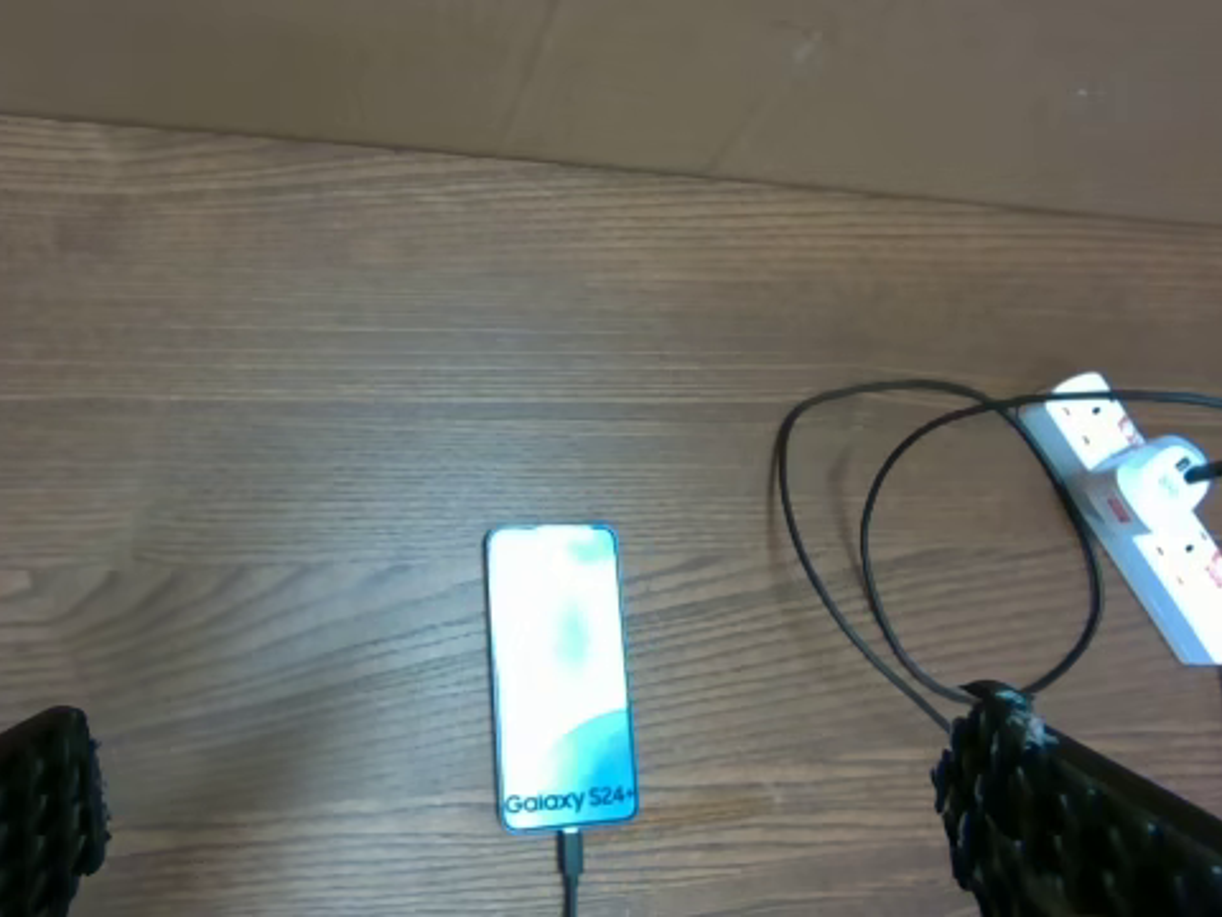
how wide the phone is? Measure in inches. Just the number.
2.9
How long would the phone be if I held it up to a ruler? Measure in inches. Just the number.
6.2
